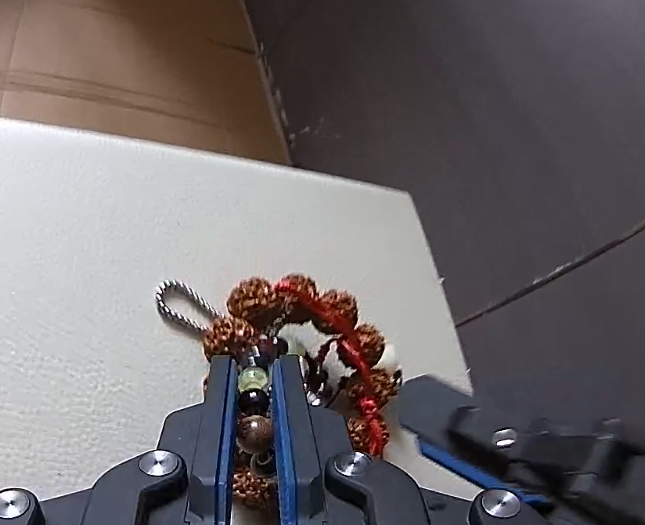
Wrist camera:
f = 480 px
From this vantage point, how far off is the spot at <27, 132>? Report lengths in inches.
6.0
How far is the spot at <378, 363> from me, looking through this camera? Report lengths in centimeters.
19.1
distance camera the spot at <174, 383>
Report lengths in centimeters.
15.3
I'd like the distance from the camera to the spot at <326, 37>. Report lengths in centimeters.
87.1
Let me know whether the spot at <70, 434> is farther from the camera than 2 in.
Yes.
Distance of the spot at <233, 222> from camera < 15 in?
Yes.
